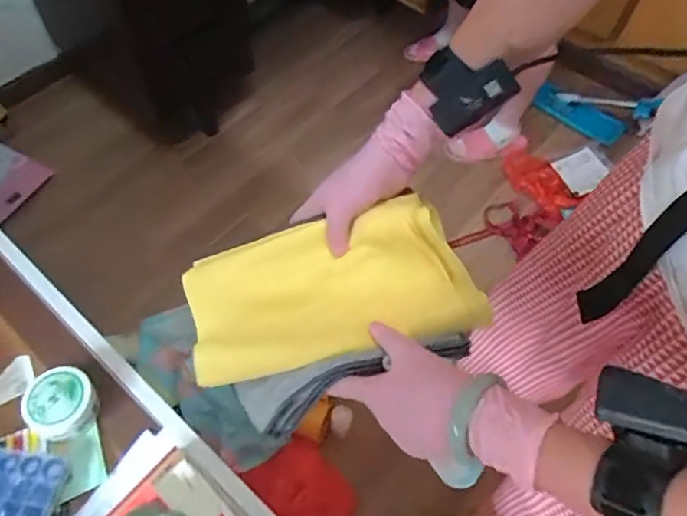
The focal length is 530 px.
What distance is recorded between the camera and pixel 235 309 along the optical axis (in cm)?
52.6

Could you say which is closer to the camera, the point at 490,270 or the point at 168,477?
the point at 168,477

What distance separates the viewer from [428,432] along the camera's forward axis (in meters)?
0.417

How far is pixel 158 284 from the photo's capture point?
128.1 cm

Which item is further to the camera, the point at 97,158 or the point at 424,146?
the point at 97,158

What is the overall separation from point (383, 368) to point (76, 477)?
56.1 cm

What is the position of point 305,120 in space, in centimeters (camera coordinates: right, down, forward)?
(-12.6, -45.0, 171.0)

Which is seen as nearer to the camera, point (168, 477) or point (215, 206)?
point (168, 477)

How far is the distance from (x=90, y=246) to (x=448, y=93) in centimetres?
136.8

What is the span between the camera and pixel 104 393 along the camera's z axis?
0.860 metres

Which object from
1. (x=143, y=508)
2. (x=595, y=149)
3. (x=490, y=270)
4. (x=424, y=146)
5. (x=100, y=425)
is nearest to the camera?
(x=424, y=146)

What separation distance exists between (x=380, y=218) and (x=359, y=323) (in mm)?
105

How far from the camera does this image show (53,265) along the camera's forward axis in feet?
4.873

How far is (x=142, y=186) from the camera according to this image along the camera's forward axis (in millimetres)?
1578

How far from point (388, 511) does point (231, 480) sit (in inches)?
18.65

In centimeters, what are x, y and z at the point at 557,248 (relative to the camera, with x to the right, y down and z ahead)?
(25.7, -1.2, 65.5)

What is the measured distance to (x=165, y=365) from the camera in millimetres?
1044

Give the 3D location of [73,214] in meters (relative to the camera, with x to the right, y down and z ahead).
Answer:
(-0.806, -0.130, 1.532)

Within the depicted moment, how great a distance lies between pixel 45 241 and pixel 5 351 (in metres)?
0.703

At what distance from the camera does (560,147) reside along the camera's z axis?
1662 mm

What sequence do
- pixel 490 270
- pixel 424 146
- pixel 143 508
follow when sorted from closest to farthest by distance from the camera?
pixel 424 146, pixel 143 508, pixel 490 270

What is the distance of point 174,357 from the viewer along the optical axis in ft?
3.457

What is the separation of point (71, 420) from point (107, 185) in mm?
967
